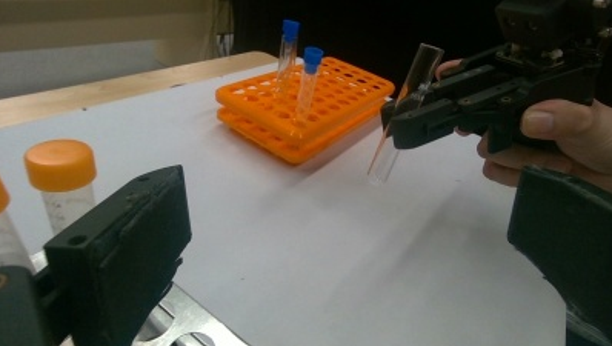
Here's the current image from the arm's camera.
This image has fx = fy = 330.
Between the spot at pixel (565, 192) and the spot at pixel (5, 303), the one closer to the camera is the spot at pixel (5, 303).
Between the spot at pixel (85, 146) and the spot at pixel (445, 205), the one closer to the camera is the spot at pixel (85, 146).
Between the spot at pixel (60, 96) and the spot at pixel (389, 202), the one closer to the camera is the spot at pixel (389, 202).
